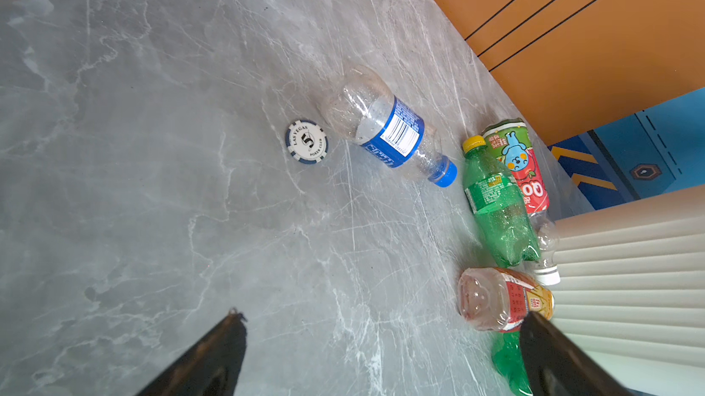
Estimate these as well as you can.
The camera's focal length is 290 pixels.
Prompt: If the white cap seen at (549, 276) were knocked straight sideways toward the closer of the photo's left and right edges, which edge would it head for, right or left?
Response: right

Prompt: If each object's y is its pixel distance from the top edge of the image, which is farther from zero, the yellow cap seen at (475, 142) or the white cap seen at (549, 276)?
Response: the white cap

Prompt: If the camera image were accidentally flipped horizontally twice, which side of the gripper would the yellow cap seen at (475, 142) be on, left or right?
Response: right

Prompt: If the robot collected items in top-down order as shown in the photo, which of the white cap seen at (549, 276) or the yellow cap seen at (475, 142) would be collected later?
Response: the white cap

